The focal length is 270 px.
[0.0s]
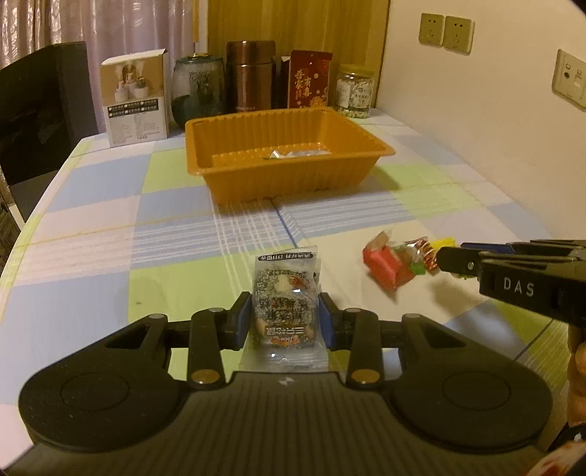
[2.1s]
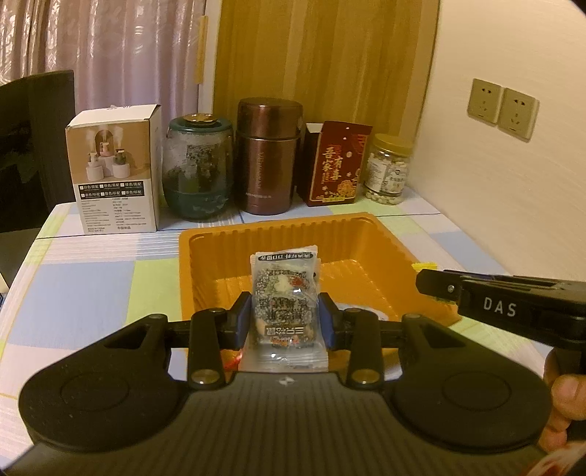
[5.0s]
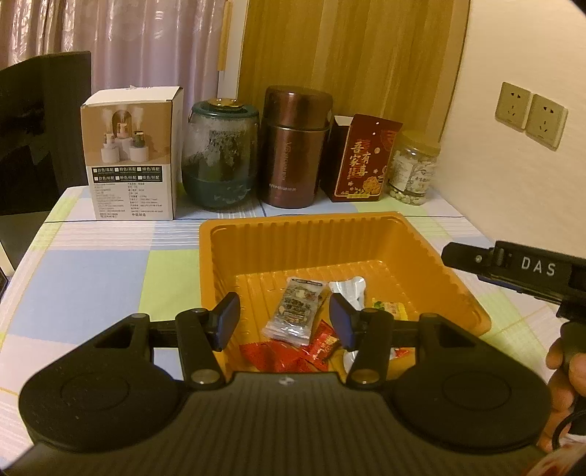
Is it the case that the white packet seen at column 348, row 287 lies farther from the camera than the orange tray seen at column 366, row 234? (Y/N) N
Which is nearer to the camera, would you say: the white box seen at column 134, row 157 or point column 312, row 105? The white box seen at column 134, row 157
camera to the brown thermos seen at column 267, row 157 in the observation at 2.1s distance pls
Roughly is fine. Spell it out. Seventeen inches
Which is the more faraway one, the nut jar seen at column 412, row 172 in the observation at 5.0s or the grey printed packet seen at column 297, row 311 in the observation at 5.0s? The nut jar
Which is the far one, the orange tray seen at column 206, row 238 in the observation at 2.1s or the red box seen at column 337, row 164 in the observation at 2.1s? The red box
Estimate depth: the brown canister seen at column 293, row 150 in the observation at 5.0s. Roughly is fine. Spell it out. Sixteen inches
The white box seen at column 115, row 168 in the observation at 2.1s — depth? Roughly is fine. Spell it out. Thirteen inches
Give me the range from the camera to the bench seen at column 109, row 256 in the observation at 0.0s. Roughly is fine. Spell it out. Ten inches
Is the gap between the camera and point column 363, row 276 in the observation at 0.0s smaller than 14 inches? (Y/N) Y
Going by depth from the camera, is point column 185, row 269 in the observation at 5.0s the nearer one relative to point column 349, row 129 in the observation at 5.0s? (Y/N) Y
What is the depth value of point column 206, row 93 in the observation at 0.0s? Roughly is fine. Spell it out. Twenty inches
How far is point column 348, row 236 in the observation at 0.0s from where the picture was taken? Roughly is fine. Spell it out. Twelve inches
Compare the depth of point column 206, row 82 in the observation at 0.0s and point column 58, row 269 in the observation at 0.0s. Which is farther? Point column 206, row 82 in the observation at 0.0s
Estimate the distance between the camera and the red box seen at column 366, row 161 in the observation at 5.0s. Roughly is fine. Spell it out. Eighteen inches
